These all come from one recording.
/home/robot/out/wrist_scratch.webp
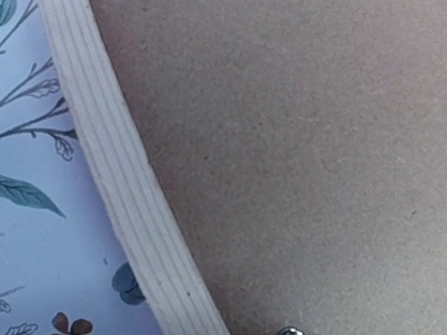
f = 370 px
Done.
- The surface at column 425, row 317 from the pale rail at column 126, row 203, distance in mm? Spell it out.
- ninety-seven millimetres
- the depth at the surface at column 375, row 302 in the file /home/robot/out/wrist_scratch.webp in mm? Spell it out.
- ninety-seven millimetres
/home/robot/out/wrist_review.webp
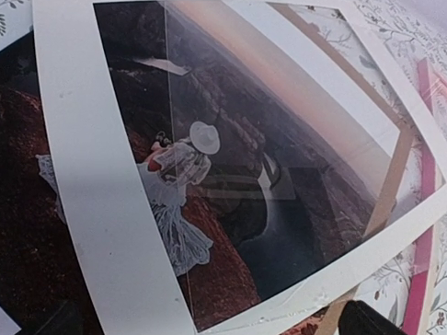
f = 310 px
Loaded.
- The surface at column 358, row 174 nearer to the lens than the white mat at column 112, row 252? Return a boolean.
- false
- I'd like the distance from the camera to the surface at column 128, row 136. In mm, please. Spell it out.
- one hundred ninety-three millimetres
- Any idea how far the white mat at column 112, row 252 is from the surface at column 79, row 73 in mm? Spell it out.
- one hundred twenty-four millimetres
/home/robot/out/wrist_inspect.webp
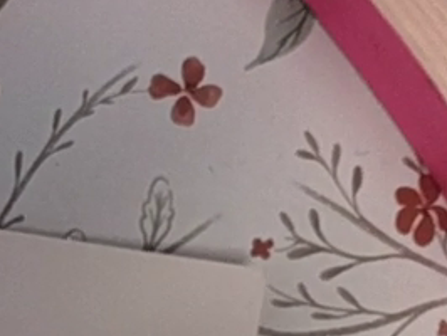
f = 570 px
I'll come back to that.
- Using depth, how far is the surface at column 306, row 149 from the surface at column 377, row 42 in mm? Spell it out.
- twenty-three millimetres
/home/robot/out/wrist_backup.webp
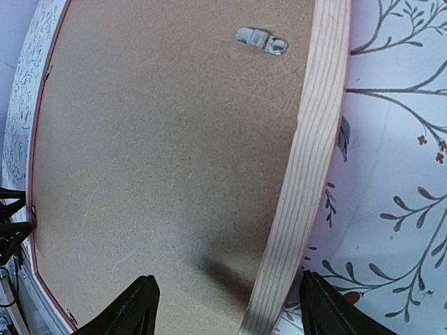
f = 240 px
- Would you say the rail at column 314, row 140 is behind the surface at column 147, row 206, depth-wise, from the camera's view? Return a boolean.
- false
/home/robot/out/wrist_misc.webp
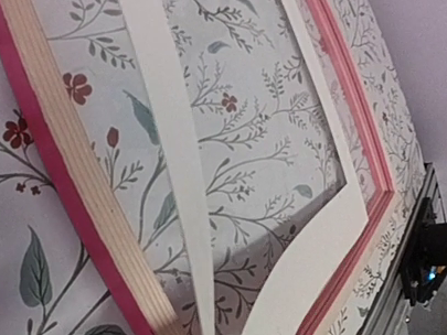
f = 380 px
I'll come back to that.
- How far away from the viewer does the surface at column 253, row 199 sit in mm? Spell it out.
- two hundred thirty-seven millimetres
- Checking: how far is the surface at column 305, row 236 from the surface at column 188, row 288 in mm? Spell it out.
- one hundred seventeen millimetres
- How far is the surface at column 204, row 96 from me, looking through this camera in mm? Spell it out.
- two hundred twenty-two millimetres
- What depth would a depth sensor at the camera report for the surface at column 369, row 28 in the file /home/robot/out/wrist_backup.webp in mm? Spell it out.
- eighty millimetres
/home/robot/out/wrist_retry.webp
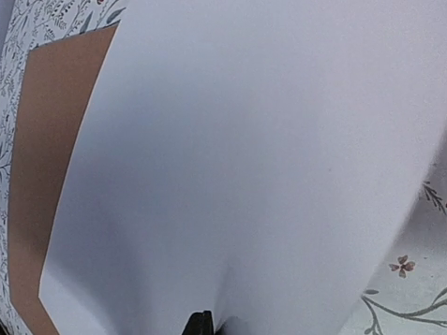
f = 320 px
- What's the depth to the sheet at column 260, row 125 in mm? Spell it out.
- one hundred seventy-four millimetres
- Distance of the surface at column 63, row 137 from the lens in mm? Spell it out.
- three hundred two millimetres
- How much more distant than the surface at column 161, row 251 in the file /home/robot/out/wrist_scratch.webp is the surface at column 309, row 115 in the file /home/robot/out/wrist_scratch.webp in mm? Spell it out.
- twenty-two millimetres
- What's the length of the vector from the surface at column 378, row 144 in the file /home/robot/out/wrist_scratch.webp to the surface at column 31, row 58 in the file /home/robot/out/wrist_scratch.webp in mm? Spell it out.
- one hundred thirteen millimetres
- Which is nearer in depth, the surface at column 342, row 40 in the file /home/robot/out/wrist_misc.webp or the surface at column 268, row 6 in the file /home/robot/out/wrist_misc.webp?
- the surface at column 268, row 6 in the file /home/robot/out/wrist_misc.webp
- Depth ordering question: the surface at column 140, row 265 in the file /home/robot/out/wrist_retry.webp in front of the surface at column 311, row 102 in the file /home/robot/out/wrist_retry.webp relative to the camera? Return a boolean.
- false
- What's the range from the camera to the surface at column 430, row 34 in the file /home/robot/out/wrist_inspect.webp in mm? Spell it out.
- ninety-one millimetres
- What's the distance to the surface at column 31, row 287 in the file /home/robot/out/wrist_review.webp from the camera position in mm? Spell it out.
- one hundred thirty-nine millimetres
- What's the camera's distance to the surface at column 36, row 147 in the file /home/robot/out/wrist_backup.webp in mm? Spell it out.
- two hundred thirty-three millimetres
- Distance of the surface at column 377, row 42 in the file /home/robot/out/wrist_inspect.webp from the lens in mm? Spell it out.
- ninety-seven millimetres
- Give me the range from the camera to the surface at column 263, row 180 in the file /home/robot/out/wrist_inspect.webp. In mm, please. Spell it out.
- one hundred two millimetres
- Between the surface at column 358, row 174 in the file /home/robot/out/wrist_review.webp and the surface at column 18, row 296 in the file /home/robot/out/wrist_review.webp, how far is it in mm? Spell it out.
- two hundred sixty-nine millimetres
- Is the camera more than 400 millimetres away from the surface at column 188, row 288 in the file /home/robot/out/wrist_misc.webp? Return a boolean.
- false
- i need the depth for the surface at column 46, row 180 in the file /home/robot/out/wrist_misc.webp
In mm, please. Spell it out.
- one hundred forty-four millimetres
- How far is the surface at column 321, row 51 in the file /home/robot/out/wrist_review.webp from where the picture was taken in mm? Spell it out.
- three hundred seven millimetres
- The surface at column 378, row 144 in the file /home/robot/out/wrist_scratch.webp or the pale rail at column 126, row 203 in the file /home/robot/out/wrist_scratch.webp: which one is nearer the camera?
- the pale rail at column 126, row 203 in the file /home/robot/out/wrist_scratch.webp
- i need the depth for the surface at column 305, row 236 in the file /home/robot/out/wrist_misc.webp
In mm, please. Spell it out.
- two hundred seventy-two millimetres
